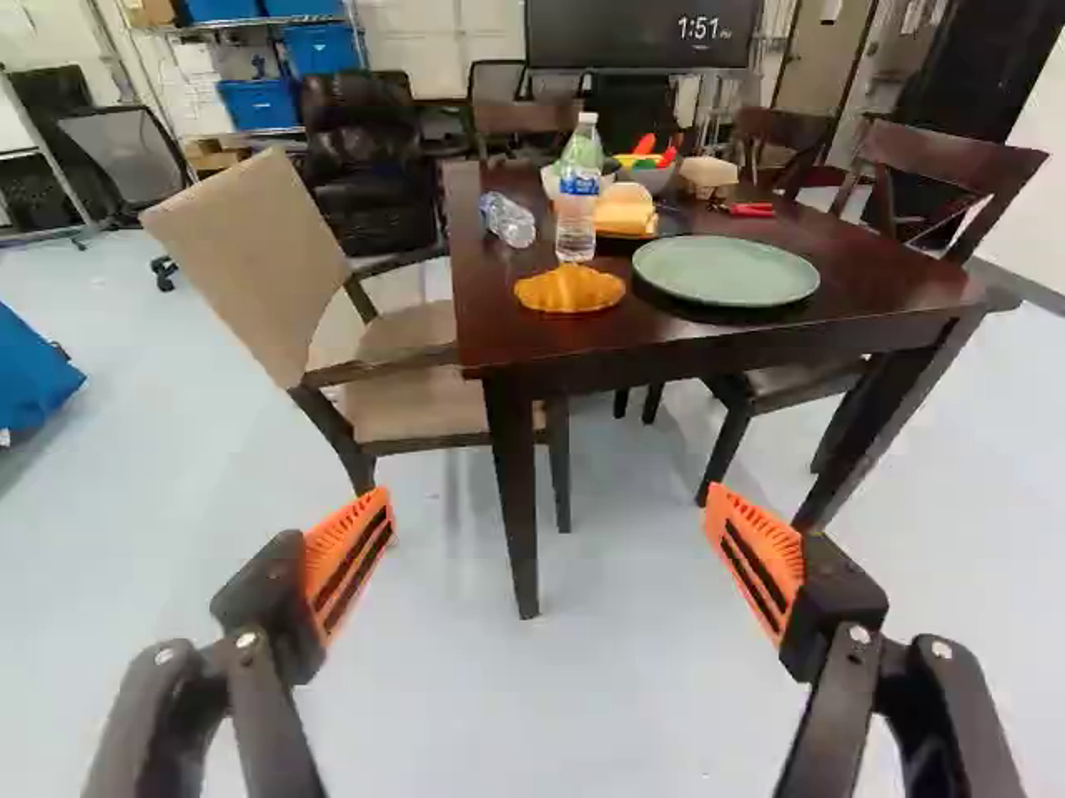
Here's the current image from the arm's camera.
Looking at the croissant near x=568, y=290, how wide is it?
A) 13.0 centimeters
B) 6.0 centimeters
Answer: B
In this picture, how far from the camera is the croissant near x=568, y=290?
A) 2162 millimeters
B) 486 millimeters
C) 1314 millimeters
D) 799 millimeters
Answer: B
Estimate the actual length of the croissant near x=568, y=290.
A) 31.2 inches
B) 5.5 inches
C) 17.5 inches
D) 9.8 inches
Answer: B
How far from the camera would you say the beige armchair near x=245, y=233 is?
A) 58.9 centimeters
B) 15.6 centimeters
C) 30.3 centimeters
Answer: A
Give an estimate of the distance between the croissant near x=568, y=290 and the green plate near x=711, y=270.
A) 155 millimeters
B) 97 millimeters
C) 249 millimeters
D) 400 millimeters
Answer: C
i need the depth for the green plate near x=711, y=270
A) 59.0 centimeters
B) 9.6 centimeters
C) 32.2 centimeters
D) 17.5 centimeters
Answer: A
